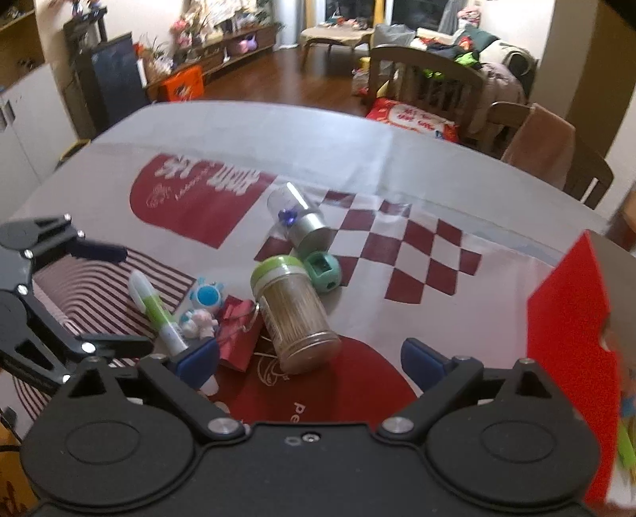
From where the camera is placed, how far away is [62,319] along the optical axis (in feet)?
0.724

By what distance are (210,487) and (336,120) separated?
1.636 ft

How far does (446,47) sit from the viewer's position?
59.13 inches

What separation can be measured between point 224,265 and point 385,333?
15.6cm

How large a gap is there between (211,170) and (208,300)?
0.688 feet

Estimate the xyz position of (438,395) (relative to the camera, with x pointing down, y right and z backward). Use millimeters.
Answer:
(34, 35, -71)

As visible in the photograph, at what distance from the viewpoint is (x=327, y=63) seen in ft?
9.491

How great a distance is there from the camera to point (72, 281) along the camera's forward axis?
25.4cm

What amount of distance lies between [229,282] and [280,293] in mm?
77

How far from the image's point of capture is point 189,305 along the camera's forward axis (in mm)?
243

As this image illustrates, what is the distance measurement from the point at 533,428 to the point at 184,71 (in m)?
3.024

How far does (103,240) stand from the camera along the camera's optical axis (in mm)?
291

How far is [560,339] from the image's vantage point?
0.164 meters

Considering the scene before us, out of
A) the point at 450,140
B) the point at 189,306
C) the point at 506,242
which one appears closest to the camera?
the point at 189,306

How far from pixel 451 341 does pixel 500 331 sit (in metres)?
0.055

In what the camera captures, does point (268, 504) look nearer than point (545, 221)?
Yes

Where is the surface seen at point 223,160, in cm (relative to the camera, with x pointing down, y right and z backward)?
(-15.3, -12.1, -37.4)

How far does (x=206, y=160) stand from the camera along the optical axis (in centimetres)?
37.7

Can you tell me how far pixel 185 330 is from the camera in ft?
0.691

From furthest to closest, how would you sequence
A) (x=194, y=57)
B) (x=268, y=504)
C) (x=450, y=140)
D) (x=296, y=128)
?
(x=194, y=57) → (x=450, y=140) → (x=296, y=128) → (x=268, y=504)

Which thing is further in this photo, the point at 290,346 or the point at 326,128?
the point at 326,128

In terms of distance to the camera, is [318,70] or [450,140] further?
[318,70]

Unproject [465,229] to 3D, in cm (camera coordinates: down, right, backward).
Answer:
(-4.8, 17.2, -30.1)
